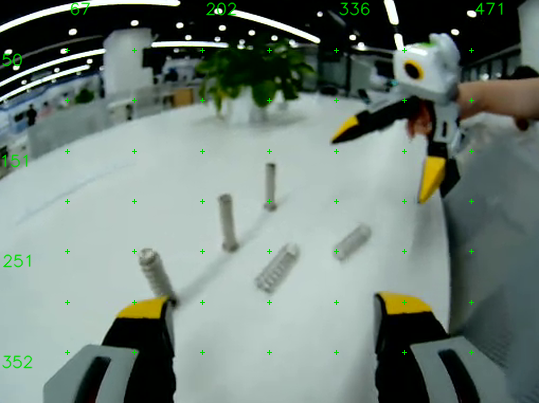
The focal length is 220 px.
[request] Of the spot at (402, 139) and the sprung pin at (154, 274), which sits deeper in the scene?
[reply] spot at (402, 139)
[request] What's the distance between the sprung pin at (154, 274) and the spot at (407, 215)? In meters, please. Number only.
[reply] 0.295
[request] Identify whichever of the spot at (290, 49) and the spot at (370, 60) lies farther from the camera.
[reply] spot at (370, 60)
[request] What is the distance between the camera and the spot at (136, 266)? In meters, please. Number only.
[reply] 0.187
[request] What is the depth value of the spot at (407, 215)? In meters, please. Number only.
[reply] 0.262
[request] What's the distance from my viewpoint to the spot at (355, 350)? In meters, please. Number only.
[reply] 0.124
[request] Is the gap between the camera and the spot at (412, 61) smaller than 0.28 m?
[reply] yes
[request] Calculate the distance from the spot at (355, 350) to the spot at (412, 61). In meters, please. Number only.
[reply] 0.277
